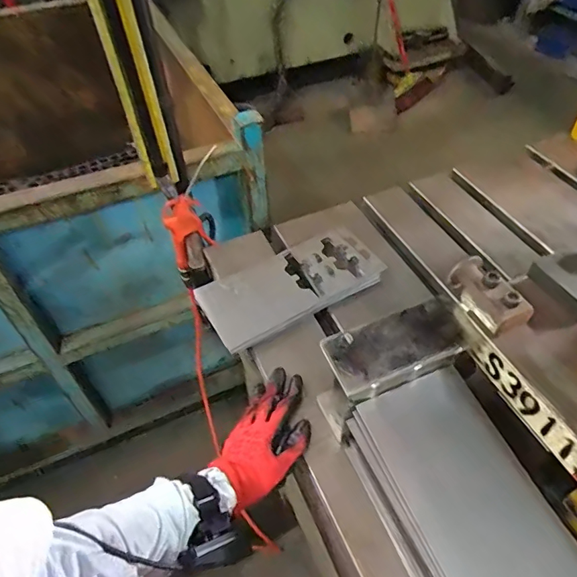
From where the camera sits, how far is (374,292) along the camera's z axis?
78.1cm

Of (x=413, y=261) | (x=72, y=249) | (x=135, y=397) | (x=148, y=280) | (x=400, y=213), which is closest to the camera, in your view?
(x=413, y=261)

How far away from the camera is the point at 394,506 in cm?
50.2

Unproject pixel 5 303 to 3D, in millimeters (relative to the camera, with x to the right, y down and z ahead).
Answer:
(-613, 33, 1031)

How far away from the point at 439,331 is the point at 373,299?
0.261m

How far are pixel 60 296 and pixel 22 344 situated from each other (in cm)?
14.7

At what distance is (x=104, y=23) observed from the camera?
582 mm

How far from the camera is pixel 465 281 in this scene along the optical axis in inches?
20.75

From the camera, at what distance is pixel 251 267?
759 mm

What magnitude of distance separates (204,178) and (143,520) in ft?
2.390

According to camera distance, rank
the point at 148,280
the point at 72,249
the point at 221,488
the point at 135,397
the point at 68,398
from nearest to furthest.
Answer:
the point at 221,488 < the point at 72,249 < the point at 148,280 < the point at 68,398 < the point at 135,397

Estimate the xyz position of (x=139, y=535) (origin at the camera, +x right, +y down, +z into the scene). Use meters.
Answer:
(-0.138, 0.228, 0.441)

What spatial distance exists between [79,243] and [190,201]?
1.270 feet

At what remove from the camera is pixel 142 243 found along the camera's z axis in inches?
43.53

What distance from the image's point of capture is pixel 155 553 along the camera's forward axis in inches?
17.41

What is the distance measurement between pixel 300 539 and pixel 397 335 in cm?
102.1

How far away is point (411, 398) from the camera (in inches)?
20.04

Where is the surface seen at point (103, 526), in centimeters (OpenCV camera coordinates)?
(-16.4, 21.1, 42.3)

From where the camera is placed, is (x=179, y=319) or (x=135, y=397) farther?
(x=135, y=397)

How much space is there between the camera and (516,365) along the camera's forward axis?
491 mm

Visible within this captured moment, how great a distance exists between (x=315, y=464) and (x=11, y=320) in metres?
0.813

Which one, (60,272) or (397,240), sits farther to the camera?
(60,272)
